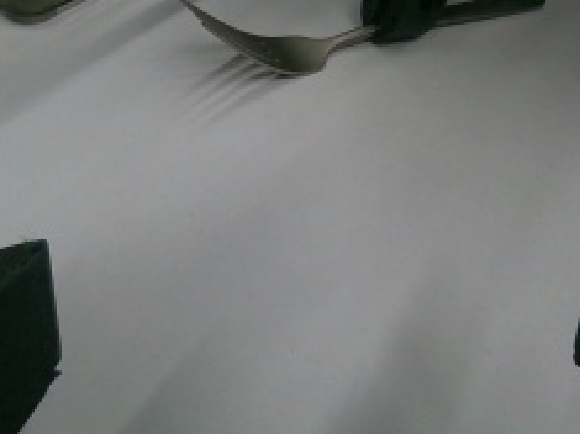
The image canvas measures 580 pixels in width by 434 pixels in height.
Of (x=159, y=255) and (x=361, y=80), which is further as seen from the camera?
(x=361, y=80)

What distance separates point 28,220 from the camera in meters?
0.148

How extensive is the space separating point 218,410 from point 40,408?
40 mm

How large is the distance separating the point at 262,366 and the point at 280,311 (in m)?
0.016

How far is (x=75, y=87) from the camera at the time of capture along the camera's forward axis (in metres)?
0.184

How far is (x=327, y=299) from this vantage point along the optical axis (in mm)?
149

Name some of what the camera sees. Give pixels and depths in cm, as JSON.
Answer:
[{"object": "fork", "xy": [277, 45], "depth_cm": 21.2}]

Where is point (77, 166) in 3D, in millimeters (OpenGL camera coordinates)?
(-66, 16, -163)

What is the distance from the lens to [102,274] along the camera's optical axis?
0.142m

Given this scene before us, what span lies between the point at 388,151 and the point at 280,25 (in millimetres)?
79

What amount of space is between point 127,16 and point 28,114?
66mm

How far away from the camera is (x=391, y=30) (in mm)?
224

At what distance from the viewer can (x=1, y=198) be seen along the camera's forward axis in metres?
0.151

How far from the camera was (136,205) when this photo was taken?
0.518ft

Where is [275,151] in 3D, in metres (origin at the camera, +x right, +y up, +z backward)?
(-0.005, 0.022, -0.181)

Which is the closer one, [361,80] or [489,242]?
[489,242]

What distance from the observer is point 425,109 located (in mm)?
208

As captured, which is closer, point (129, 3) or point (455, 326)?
point (455, 326)
